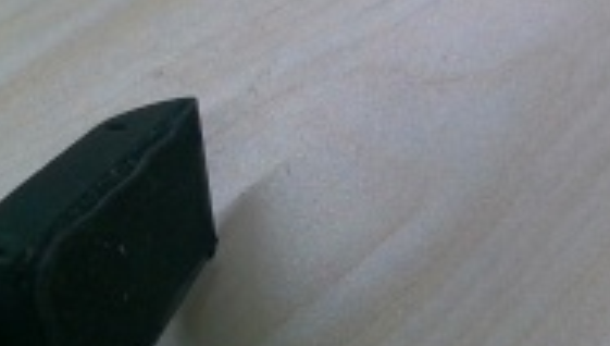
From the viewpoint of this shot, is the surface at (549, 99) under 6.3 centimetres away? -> no
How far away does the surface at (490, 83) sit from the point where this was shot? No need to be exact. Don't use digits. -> thirteen centimetres
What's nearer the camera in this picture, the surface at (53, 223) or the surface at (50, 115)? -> the surface at (53, 223)
